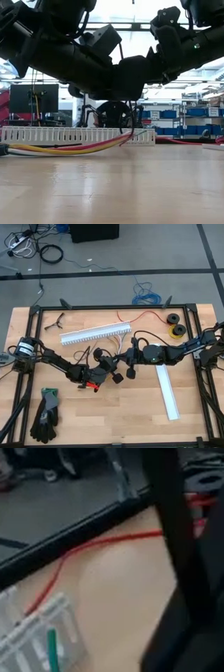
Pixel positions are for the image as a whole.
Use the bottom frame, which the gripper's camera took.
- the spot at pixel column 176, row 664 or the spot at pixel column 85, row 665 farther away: the spot at pixel column 85, row 665
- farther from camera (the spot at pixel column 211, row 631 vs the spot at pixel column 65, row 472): the spot at pixel column 65, row 472
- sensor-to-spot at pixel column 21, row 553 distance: 46.8 cm
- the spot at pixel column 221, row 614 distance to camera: 7.0 cm
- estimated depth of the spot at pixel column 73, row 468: 385.4 cm
